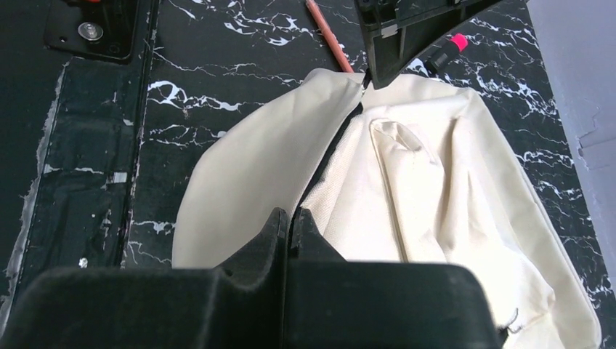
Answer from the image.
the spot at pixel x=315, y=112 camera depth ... 0.234 m
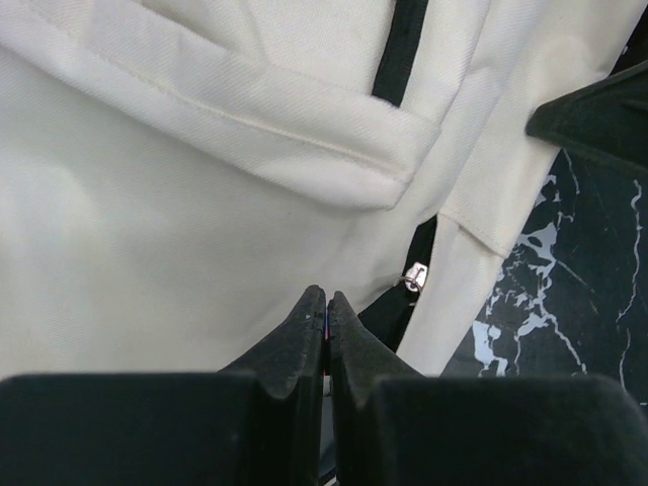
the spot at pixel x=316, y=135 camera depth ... 0.148 m
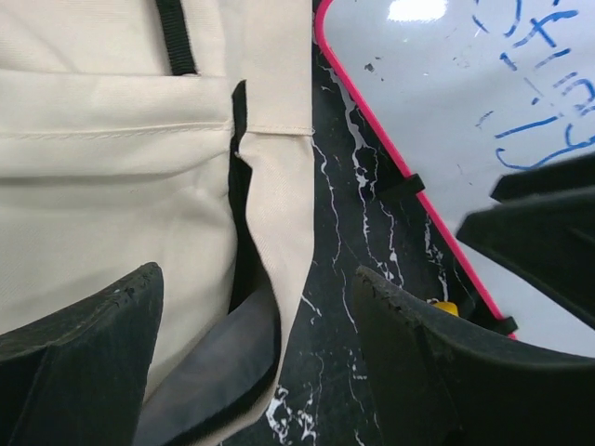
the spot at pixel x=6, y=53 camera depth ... 0.122 m
